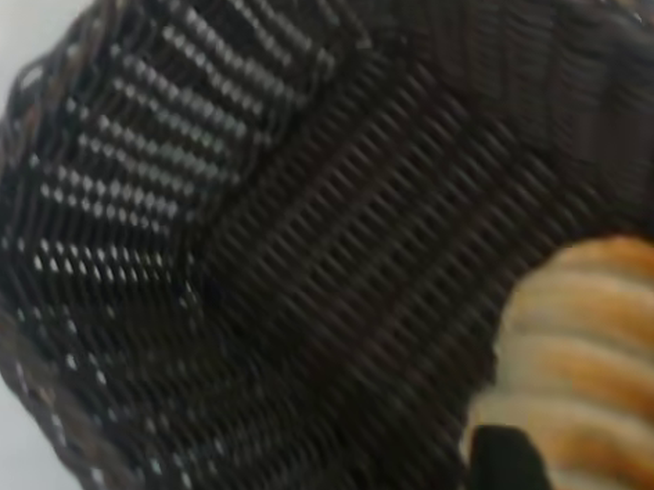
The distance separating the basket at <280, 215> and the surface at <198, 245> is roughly 41 millimeters.
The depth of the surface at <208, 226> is 370 millimeters.
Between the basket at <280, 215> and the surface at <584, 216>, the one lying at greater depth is the basket at <280, 215>.
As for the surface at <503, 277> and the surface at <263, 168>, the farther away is the surface at <263, 168>.
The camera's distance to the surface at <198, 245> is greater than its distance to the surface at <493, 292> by 56 millimeters.
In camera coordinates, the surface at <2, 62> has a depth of 440 millimeters.
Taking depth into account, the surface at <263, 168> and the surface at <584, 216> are 135 millimeters apart.
